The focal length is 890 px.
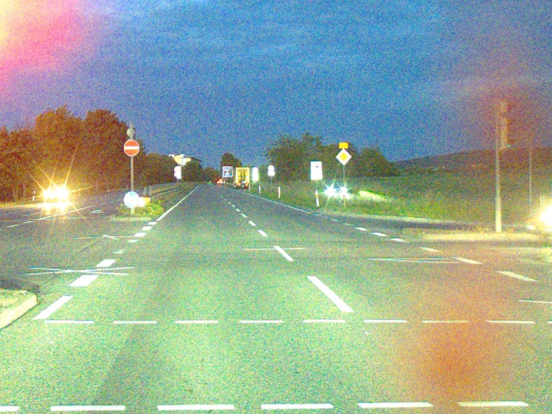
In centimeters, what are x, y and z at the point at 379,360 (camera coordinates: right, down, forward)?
(89, 126, 781)

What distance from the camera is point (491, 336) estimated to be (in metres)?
9.20

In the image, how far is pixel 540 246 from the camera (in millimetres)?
22272

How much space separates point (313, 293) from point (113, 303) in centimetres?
276

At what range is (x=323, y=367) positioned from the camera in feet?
24.5

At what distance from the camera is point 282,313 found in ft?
34.5

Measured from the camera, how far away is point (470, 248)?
21.7 meters

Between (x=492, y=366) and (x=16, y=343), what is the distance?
433cm

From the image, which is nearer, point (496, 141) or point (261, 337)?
point (261, 337)

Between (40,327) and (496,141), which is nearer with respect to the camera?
(40,327)

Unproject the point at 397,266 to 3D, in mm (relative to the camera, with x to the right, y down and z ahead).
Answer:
(2255, 1054, 16840)

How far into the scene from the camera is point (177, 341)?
28.2ft

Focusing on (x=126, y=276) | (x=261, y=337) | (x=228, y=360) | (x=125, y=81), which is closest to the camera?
(x=228, y=360)

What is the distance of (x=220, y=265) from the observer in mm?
16410

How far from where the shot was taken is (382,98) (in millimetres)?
45896

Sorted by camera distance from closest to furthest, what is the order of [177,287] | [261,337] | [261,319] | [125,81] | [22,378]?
[22,378] → [261,337] → [261,319] → [177,287] → [125,81]

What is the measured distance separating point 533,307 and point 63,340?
6062mm

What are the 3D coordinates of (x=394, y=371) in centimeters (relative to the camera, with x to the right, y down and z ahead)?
(96, 127, 741)

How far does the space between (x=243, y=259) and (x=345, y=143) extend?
2887cm

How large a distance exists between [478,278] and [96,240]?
38.0ft

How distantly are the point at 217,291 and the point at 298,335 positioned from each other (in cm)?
365

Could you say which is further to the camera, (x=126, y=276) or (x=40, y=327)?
(x=126, y=276)

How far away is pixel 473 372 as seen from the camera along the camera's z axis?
7416mm
